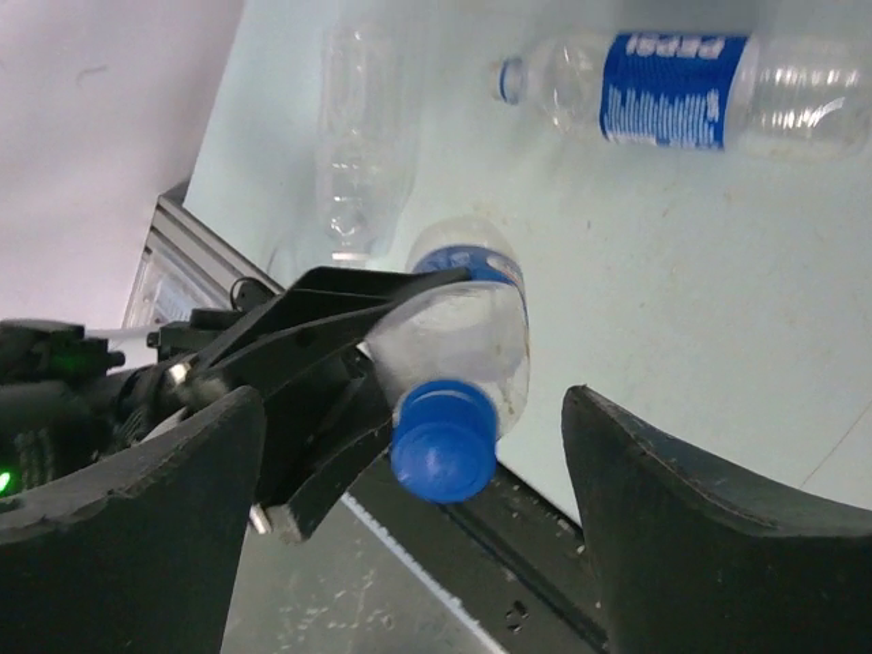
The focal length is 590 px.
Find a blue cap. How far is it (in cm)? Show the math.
Position in the image: (443, 455)
Opposite edges: (444, 380), (444, 502)
Size in pixels = 502 - 380 = 122 px
True size ≈ 3.4 cm
Depth = focal length · true size / size in pixels = 590 · 3.4 / 122 = 16.4 cm
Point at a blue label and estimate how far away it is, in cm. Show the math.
Position in the image: (671, 71)
Opposite edges: (602, 82), (729, 93)
Size in pixels = √((729 - 602)² + (93 - 82)²) = 127 px
True size ≈ 7.4 cm
Depth = focal length · true size / size in pixels = 590 · 7.4 / 127 = 34.4 cm
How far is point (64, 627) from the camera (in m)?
0.07
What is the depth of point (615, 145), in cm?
40.4
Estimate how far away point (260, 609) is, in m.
0.63
